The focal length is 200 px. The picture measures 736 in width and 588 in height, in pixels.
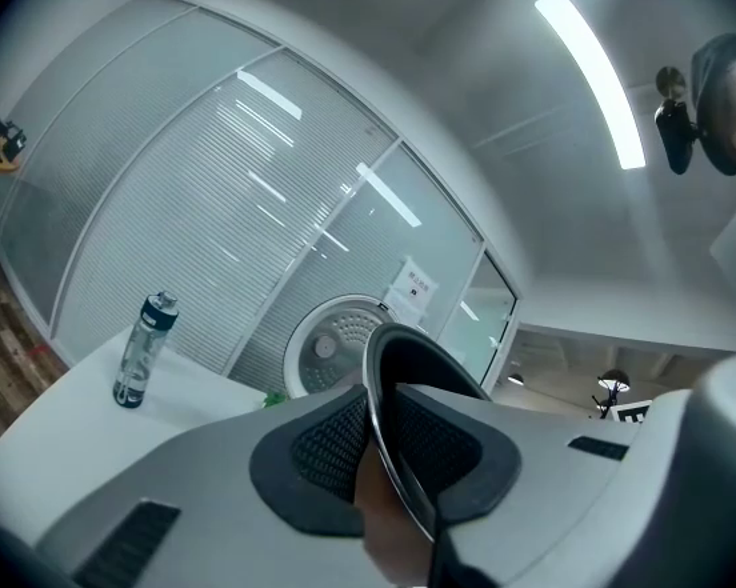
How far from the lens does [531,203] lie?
5.363 ft

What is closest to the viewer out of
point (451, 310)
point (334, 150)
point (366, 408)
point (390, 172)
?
point (366, 408)

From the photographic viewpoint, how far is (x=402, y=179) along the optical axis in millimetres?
1209

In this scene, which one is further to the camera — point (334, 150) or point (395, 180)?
point (395, 180)

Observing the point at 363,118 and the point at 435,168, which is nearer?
the point at 363,118

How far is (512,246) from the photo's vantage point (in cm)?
177.2

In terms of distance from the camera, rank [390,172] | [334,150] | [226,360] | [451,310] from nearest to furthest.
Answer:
[226,360], [334,150], [390,172], [451,310]

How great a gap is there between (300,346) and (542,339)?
17.534 ft

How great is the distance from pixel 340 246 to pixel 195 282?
0.749 m

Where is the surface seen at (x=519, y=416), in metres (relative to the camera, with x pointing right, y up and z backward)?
(0.058, -0.049, -0.060)

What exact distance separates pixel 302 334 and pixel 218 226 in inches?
33.70

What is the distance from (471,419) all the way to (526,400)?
6.310 meters

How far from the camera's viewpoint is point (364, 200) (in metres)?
1.113

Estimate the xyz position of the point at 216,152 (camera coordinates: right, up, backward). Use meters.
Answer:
(-0.772, 0.697, -0.749)

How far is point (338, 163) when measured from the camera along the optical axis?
40.22 inches

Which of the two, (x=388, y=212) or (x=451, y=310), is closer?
(x=388, y=212)

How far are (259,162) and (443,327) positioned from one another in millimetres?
1572

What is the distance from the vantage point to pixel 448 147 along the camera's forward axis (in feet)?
4.450

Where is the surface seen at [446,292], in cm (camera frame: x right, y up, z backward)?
(57.8, 0.7, -143.2)

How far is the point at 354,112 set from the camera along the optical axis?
1.030 metres

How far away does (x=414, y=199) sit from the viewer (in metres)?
1.258

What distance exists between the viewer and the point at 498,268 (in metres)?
1.743

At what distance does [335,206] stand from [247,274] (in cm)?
57.6
